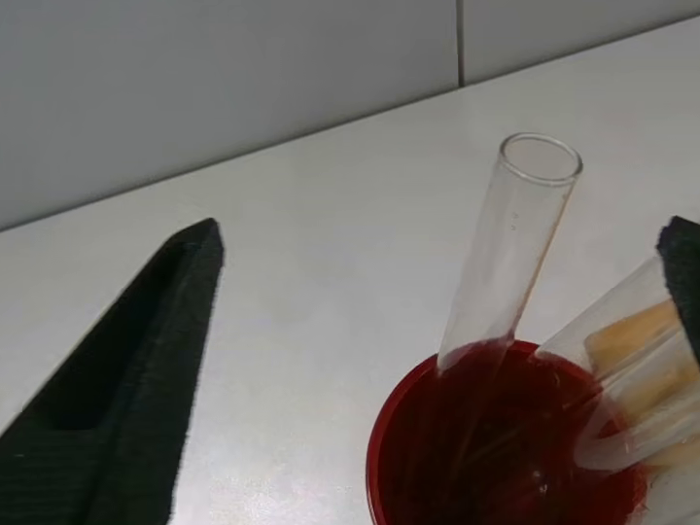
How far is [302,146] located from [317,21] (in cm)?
8.0

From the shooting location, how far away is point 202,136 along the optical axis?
1.113ft

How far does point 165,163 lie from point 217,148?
29mm

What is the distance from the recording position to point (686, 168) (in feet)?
1.011

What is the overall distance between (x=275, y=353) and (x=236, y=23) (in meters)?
0.153

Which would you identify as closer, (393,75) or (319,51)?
(319,51)

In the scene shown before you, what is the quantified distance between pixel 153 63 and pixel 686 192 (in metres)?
0.264

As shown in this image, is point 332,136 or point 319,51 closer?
point 319,51

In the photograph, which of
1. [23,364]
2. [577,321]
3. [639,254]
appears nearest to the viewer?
[577,321]

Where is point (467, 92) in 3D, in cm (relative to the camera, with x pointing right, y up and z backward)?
(6.6, 9.6, -35.0)

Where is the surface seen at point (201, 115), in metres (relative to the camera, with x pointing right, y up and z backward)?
(-0.075, 0.075, -0.324)

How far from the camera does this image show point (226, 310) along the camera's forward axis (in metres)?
0.322

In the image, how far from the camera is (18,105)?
292 mm

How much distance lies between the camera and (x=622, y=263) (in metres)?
0.294

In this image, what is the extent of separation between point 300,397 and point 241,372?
3.3 centimetres

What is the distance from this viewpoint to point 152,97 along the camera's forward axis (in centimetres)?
30.7

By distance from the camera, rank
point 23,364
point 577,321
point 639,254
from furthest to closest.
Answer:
point 23,364 → point 639,254 → point 577,321

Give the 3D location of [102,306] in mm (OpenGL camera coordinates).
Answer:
(-128, -23, -335)

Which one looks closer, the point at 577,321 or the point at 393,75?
the point at 577,321

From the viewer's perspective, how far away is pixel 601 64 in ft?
1.122

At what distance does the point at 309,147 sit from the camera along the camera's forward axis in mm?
353

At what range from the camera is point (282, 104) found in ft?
1.091

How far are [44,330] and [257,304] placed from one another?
0.114 m
